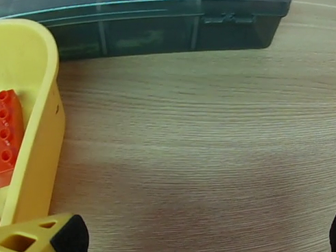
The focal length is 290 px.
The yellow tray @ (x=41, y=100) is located 0.095m from the end effector's fingertips.
